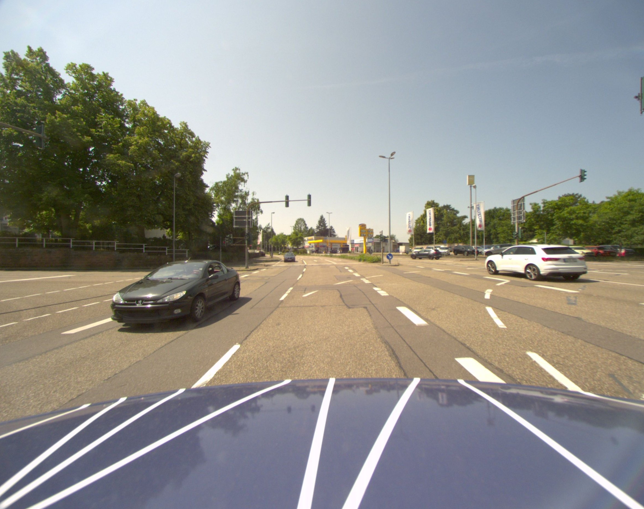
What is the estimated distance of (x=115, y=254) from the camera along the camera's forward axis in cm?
2538

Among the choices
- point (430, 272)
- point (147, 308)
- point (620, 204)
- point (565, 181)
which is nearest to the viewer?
point (147, 308)

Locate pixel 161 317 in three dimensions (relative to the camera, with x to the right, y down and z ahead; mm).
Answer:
(-3221, 1268, 5189)

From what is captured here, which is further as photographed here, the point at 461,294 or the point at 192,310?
the point at 461,294

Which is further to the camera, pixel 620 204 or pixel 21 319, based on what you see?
pixel 620 204

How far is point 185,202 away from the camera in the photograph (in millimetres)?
29772

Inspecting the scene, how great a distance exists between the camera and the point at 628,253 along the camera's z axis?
31.1m

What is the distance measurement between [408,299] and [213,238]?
30331mm

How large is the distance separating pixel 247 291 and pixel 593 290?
42.4ft

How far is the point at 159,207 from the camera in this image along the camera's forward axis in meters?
27.6

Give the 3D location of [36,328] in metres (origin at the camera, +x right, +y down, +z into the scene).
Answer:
(-6.69, 1.73, 6.19)

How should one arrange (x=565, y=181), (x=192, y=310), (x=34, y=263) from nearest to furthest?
(x=192, y=310) → (x=565, y=181) → (x=34, y=263)

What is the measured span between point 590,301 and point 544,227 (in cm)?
3322

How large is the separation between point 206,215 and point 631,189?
2189 inches

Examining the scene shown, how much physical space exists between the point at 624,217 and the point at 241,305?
44.3 meters

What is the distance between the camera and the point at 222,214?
4081 centimetres

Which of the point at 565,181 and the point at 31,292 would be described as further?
the point at 565,181

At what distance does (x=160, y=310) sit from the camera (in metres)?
5.07

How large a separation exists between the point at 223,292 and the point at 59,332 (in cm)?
338

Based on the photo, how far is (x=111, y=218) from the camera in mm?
30709

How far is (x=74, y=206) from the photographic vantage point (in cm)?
2620

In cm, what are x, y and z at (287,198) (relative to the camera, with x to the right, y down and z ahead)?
(-325, -537, 2421)

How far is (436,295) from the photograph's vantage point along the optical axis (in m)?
8.39
